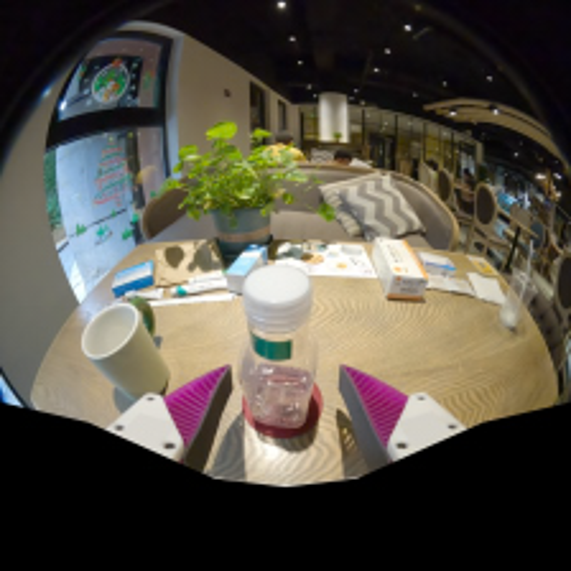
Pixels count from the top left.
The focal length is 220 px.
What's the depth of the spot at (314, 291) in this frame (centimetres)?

~38.8 centimetres.

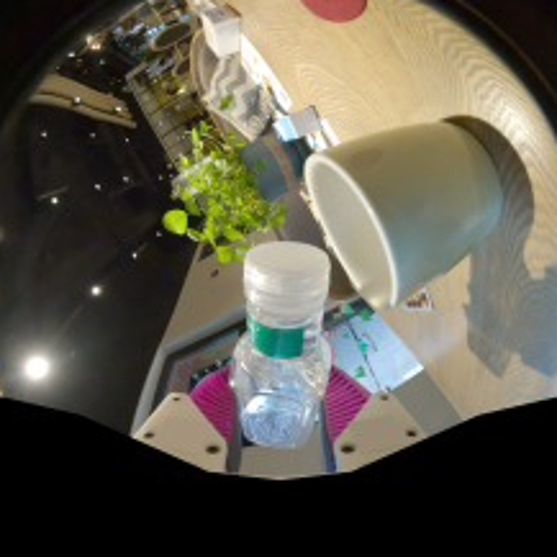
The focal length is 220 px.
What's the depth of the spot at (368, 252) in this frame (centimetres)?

~13.3 centimetres.

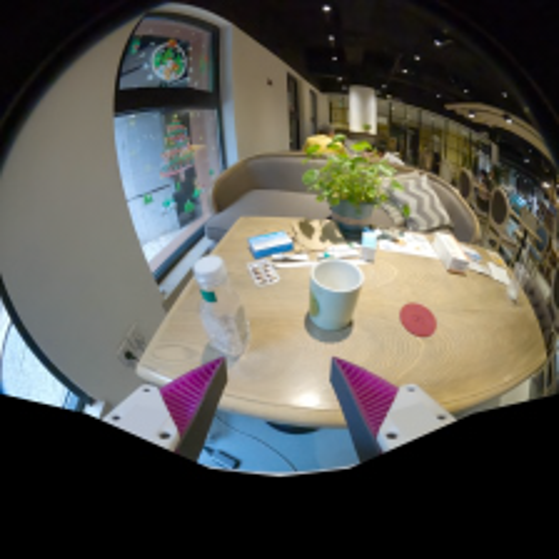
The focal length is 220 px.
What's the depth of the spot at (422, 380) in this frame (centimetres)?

~26.5 centimetres.

